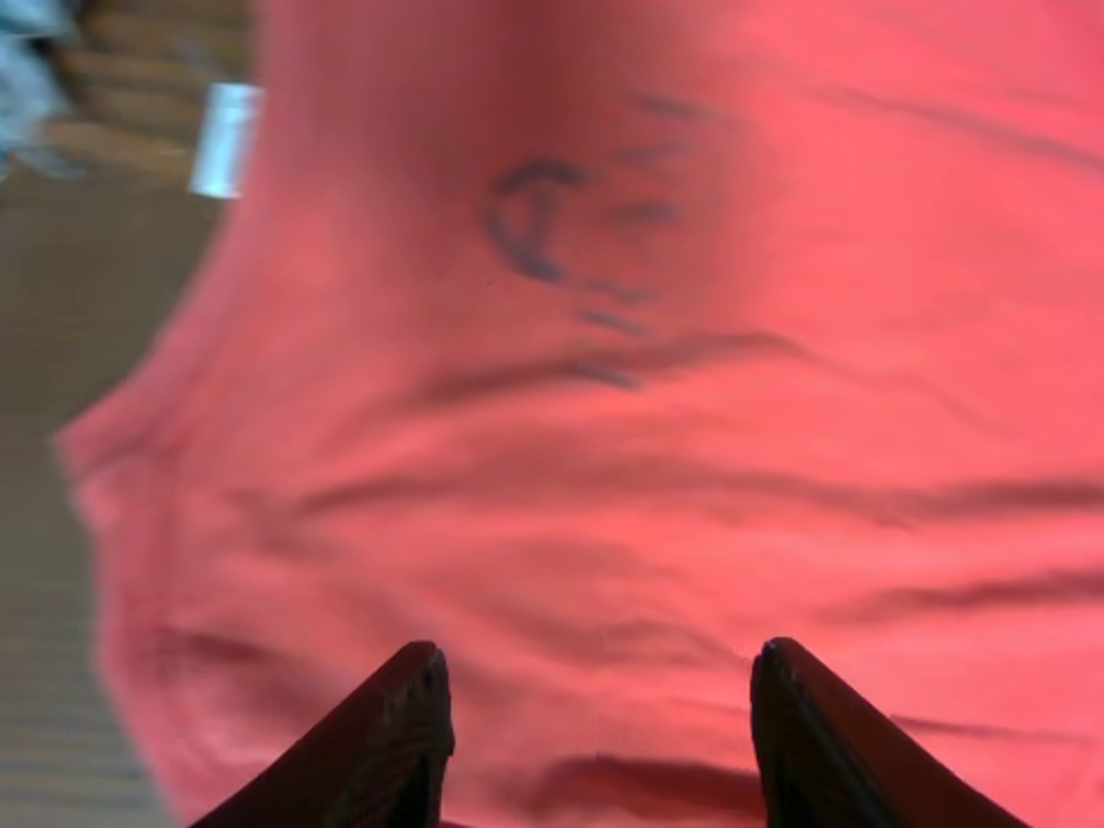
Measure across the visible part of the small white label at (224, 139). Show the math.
True size ~ 3.3 cm
Edges: (212, 195), (238, 83)
Apparent size = sqrt((238 - 212)**2 + (195 - 83)**2) = 115 px
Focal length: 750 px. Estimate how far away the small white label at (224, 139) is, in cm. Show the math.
Depth = focal length * true size / apparent size = 750 * 3.3 / 115 = 21.5 cm
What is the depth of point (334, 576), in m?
0.221
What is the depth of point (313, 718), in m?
0.221
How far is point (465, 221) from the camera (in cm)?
22.3
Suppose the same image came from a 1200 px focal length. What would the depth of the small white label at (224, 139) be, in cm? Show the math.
Depth = focal length * true size / apparent size = 1200 * 3.3 / 115 = 34.4 cm
